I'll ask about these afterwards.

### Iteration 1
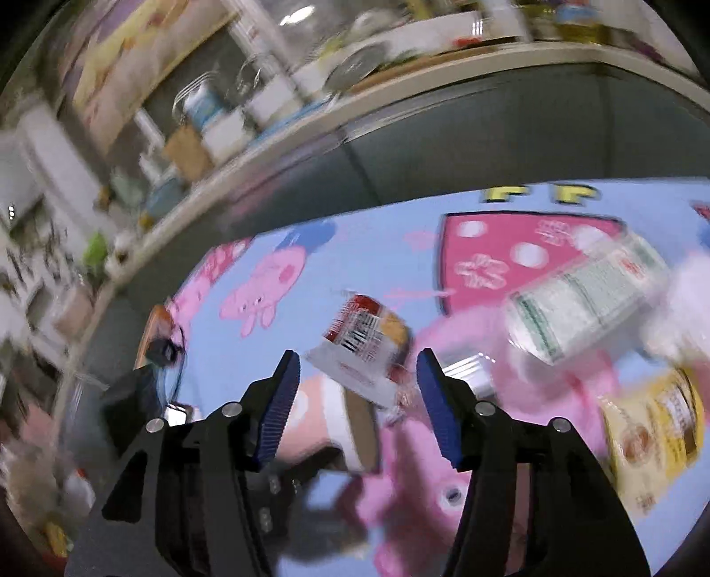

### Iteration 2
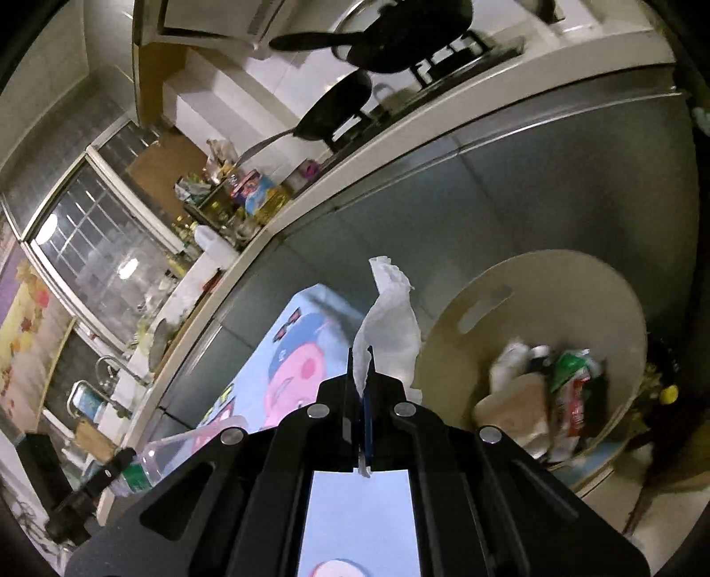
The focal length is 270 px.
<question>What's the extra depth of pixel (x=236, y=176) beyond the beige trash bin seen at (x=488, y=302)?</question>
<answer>30.3 in</answer>
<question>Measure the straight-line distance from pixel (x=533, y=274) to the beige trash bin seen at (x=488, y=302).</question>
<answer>2.4 in</answer>
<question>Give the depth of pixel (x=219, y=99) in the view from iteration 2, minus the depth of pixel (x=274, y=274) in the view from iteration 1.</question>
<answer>23.5 in</answer>
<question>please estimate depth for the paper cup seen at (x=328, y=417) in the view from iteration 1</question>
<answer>6.7 in</answer>
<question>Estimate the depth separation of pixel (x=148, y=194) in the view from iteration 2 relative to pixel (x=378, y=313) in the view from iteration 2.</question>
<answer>40.0 in</answer>
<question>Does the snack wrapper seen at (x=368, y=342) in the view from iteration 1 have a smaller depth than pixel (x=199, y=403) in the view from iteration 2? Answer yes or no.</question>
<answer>yes</answer>
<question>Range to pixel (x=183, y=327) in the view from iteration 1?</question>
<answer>18.8 in</answer>
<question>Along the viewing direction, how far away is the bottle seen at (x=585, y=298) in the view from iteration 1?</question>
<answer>4.4 in</answer>
